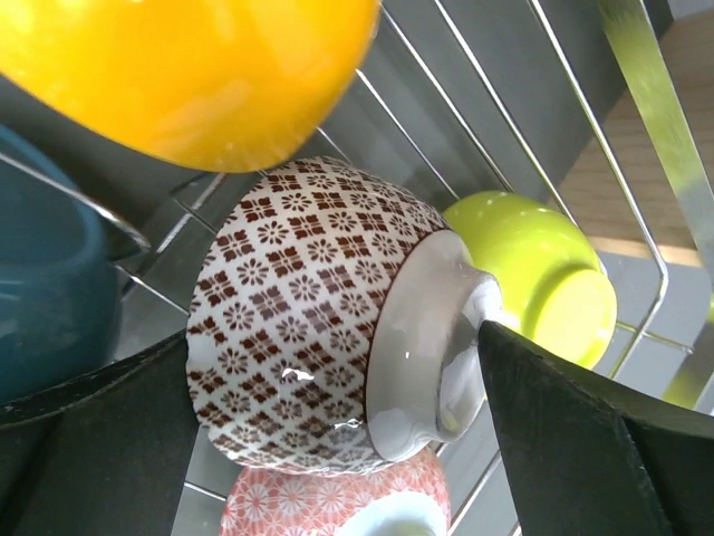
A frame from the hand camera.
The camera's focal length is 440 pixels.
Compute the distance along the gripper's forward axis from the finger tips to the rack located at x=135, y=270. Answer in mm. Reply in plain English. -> In the gripper's forward direction, the gap from the tips to the rack located at x=135, y=270 measures 36 millimeters.
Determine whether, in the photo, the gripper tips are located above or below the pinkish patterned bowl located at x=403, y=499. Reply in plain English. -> In the photo, the gripper tips are above the pinkish patterned bowl located at x=403, y=499.
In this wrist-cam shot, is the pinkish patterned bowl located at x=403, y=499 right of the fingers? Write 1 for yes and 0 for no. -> 1
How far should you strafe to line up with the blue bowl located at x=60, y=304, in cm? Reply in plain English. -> Laterally, the blue bowl located at x=60, y=304 lies away from the gripper tips by 6.3 centimeters left.
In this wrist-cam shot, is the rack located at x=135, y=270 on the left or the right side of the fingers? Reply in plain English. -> The side of the gripper that the rack located at x=135, y=270 is on is the left.
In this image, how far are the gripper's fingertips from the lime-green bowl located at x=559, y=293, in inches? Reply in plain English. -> Measured at the fingertips, my distance to the lime-green bowl located at x=559, y=293 is 3.8 inches.
